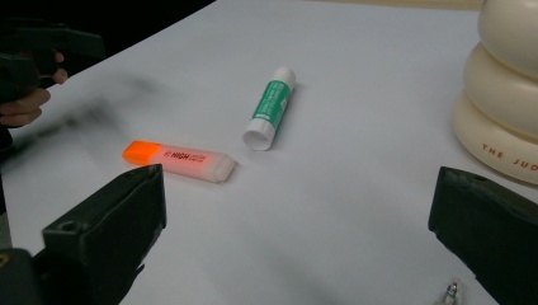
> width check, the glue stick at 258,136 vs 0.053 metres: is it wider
no
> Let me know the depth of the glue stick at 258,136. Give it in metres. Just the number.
0.227
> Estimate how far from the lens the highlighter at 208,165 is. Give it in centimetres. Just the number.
22.1
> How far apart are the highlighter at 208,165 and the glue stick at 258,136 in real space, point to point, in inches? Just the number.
1.8
